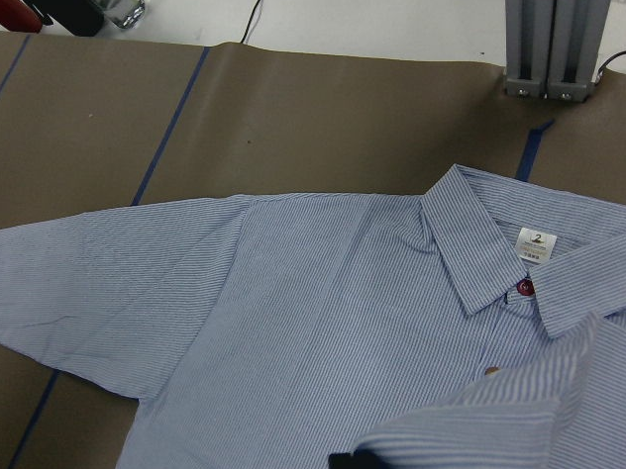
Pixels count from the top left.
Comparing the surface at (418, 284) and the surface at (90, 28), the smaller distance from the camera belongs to the surface at (418, 284).
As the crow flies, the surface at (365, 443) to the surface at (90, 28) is nine hundred forty-six millimetres.
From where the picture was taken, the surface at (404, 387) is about three hundred fifty-five millimetres away.
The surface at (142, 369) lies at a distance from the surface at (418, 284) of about two hundred eighty-four millimetres.
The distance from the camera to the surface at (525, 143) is three hundred eighty-four millimetres.
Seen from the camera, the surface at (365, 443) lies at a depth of one hundred sixty-eight millimetres.
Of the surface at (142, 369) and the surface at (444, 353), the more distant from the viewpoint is the surface at (142, 369).
